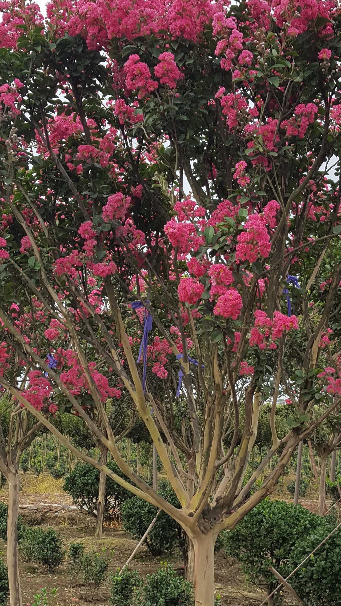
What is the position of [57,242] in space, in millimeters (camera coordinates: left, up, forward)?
(746, 382, 4906)

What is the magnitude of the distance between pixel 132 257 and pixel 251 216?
46.1 inches

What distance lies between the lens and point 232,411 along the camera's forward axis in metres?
4.52

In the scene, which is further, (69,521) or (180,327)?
(69,521)

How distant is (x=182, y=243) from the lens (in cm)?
371

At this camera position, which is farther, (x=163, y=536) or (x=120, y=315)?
(x=163, y=536)

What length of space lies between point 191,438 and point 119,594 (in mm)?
4614

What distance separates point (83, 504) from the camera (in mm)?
18443

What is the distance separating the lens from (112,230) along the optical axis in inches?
172

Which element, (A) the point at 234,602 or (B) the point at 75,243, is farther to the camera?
(A) the point at 234,602

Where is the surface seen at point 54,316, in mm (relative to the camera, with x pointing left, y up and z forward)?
(787, -108, 4943)

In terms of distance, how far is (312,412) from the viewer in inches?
166

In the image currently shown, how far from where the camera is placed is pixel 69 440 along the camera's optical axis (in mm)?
4484

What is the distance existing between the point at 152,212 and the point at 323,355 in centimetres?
549

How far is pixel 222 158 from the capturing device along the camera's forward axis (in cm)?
439

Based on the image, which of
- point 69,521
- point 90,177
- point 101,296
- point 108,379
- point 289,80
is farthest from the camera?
point 69,521

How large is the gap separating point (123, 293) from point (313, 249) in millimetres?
1411

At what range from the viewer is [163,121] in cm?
402

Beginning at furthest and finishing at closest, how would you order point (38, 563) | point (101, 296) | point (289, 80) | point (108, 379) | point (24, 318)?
1. point (38, 563)
2. point (108, 379)
3. point (24, 318)
4. point (101, 296)
5. point (289, 80)

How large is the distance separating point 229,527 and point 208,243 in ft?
5.22

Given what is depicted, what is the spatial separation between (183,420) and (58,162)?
10.9 ft

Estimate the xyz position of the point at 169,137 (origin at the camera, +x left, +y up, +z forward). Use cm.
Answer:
(0, 93, 428)

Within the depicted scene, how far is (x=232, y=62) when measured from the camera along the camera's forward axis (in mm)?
3982
